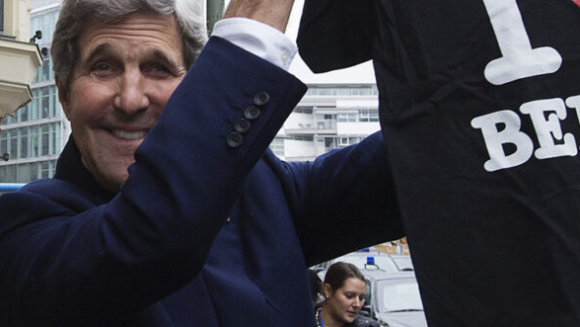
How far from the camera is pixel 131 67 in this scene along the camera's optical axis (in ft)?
5.43

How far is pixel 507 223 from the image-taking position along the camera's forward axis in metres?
1.70

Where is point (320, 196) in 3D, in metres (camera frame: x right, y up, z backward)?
(0.06, -0.06, -1.86)

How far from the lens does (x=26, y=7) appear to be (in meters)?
22.6

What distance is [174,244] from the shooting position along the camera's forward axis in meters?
1.34

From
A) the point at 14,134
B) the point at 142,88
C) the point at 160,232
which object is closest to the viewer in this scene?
the point at 160,232

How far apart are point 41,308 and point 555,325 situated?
2.83 ft

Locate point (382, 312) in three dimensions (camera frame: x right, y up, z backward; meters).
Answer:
(1.21, -1.96, -12.36)

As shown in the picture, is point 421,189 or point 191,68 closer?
point 191,68

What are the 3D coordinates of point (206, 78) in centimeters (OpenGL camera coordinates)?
(-12, 13, -141)

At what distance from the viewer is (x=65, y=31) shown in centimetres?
172

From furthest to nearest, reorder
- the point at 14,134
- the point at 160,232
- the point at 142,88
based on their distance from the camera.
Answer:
1. the point at 14,134
2. the point at 142,88
3. the point at 160,232

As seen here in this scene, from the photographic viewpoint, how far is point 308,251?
1.91 m

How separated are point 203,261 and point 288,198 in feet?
1.49

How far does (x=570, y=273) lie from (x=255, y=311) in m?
0.57

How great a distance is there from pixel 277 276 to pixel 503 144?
49cm

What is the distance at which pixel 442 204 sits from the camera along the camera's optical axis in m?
1.72

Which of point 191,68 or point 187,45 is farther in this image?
point 187,45

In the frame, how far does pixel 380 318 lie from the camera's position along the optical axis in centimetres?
1216

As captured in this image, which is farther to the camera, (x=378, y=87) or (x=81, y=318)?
(x=378, y=87)

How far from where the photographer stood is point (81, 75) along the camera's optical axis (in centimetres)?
170

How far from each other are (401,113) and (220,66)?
0.48 metres

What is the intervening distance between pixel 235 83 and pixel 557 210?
26.2 inches
